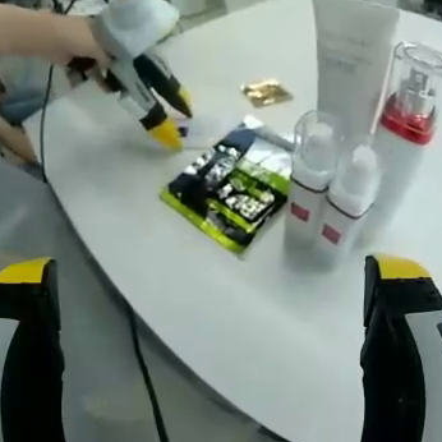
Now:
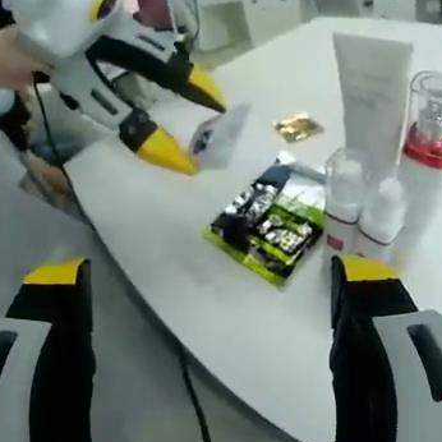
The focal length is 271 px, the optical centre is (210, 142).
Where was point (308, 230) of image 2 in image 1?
[270, 198]
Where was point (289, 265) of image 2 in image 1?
[249, 232]
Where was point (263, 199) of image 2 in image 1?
[225, 162]
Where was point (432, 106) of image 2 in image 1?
[415, 77]
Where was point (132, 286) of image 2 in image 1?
[86, 249]
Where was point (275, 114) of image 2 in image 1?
[243, 78]
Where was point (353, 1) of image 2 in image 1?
out of view
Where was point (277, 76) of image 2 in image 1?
[249, 41]
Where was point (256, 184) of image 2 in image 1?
[218, 146]
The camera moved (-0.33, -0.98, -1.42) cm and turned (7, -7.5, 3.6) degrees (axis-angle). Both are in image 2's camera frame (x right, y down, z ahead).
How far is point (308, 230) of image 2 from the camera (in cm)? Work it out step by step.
Match in image 1: (270, 198)
Lens distortion: too large to triangulate
Estimated depth ~ 25.5 cm
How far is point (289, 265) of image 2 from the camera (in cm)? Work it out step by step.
Match in image 1: (249, 232)
Lens distortion: too large to triangulate
Estimated depth ~ 23.0 cm
